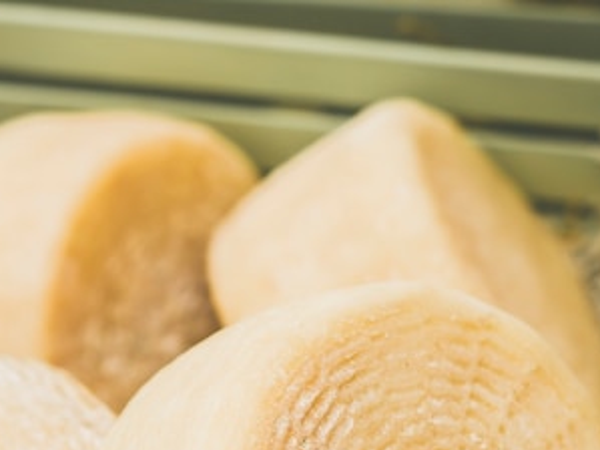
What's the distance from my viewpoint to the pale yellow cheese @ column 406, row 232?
Looking through the camera, the pale yellow cheese @ column 406, row 232 is about 689 mm away.

